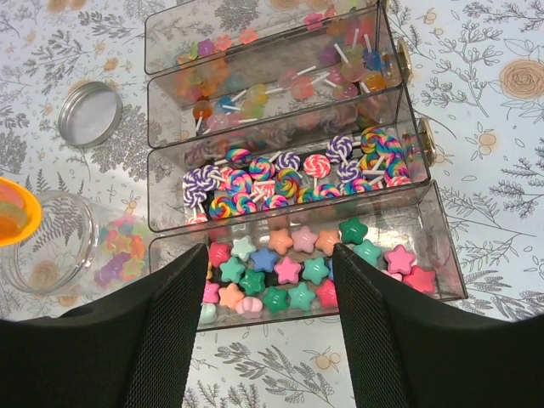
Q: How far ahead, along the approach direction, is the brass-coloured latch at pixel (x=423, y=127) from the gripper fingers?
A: 13.8 centimetres ahead.
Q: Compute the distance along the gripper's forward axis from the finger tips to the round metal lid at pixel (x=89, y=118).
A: Roughly 27.1 centimetres ahead of the tips.
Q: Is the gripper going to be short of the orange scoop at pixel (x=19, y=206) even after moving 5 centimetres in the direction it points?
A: yes
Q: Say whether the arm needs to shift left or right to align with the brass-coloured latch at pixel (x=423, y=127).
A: I'd say right.
